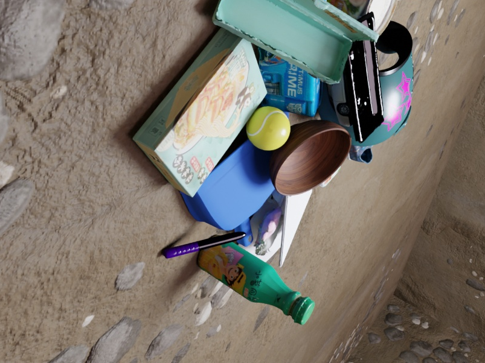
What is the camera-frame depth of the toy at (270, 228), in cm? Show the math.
Opposite edges: (277, 207), (258, 255)
True span across the view ≈ 9.6 cm
Span in the image = √((277 - 258)² + (255 - 207)²) = 52 px
Focal length ≈ 550 px
Distance = focal length · true span / span in the image = 550 · 9.6 / 52 = 101.5 cm
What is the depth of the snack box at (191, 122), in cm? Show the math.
Opposite edges: (252, 46), (158, 171)
True span across the view ≈ 20.6 cm
Span in the image = √((252 - 158)² + (171 - 46)²) = 156 px
Distance = focal length · true span / span in the image = 550 · 20.6 / 156 = 72.6 cm
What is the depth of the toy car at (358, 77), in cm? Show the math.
Opposite edges: (357, 18), (369, 135)
True span across the view ≈ 18.7 cm
Span in the image = √((369 - 357)² + (135 - 18)²) = 118 px
Distance = focal length · true span / span in the image = 550 · 18.7 / 118 = 87.2 cm
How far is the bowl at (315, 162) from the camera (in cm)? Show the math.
Opposite edges: (270, 157), (347, 157)
True span across the view ≈ 12.4 cm
Span in the image = 347 - 270 = 77 px
Distance = focal length · true span / span in the image = 550 · 12.4 / 77 = 88.6 cm
